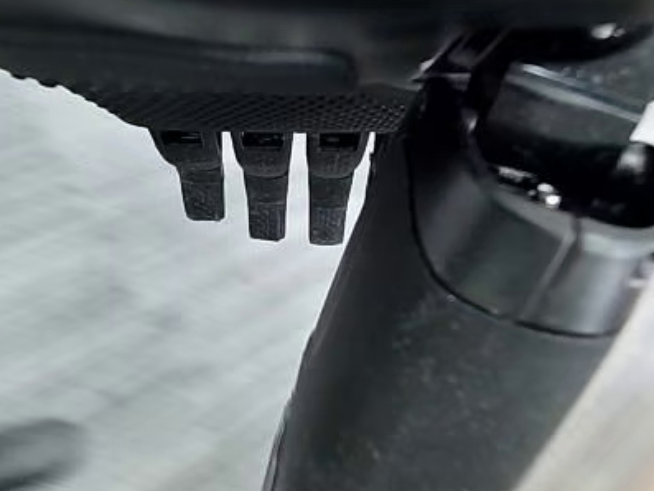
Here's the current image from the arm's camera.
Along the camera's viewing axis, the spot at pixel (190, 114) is 8.3 cm out.
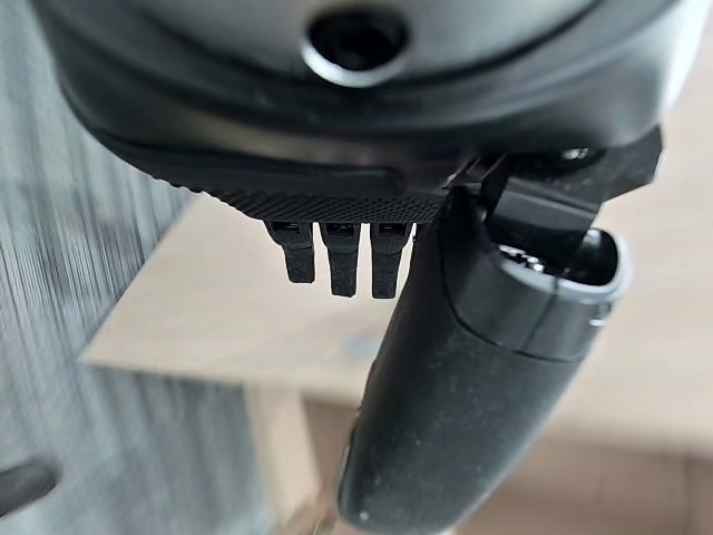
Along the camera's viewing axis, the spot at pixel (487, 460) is 6.8 cm out.
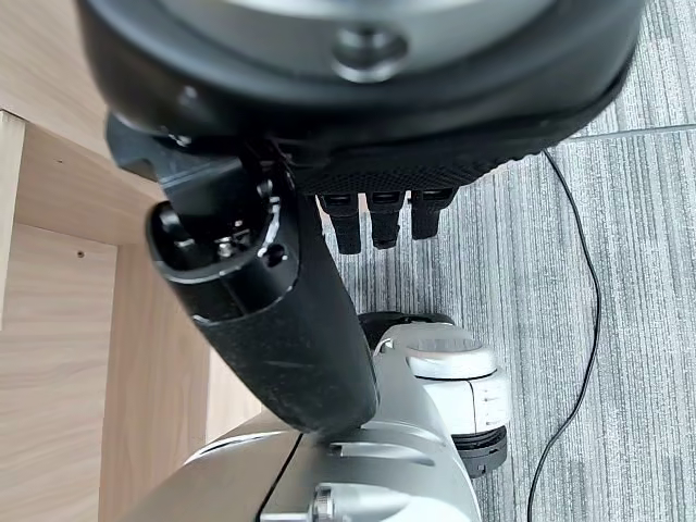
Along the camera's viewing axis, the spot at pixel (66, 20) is 17.9 cm out.
